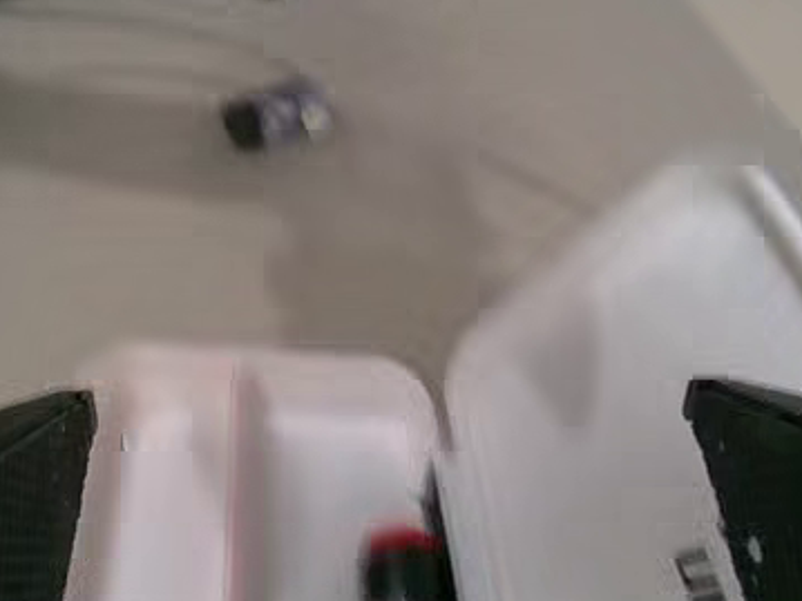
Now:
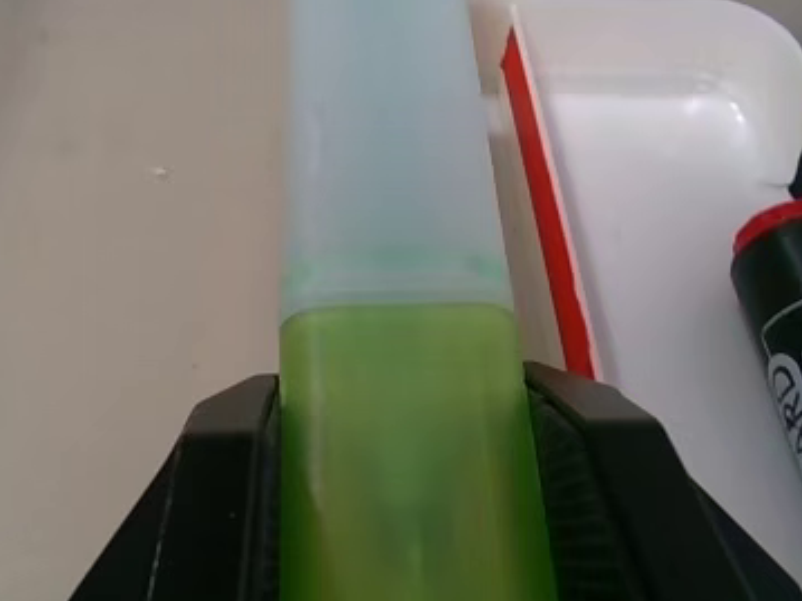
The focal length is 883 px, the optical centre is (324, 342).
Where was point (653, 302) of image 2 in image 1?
[308, 585]
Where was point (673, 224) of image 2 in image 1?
[336, 522]
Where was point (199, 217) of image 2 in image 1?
out of view
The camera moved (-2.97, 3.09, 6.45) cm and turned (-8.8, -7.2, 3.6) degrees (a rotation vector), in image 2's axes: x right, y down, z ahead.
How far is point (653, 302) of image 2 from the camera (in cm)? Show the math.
In image 1: (308, 585)
Lens distortion: small
Without the rotation = (308, 585) rotated by (8.8, 7.2, -3.6) degrees = (429, 442)
Parallax in x = 429 - 653 = -224 px
Pixels from centre = 429 - 324 = 105 px
Depth = (focal length × move right - pixels from centre × move ahead) / parallax = (883 × (-2.97) - 105 × 6.45) / (-224) = (-2622.51 - 677.25) / (-224) = -3299.76 / (-224) = 14.7 cm
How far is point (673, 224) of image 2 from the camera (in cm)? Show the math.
In image 1: (336, 522)
Lens distortion: small
Without the rotation = (336, 522) rotated by (8.8, 7.2, -3.6) degrees = (454, 380)
Parallax in x = 454 - 673 = -219 px
Pixels from centre = 454 - 324 = 130 px
Depth = (focal length × move right - pixels from centre × move ahead) / parallax = (883 × (-2.97) - 130 × 6.45) / (-219) = (-2622.51 - 838.5) / (-219) = -3461.01 / (-219) = 15.8 cm
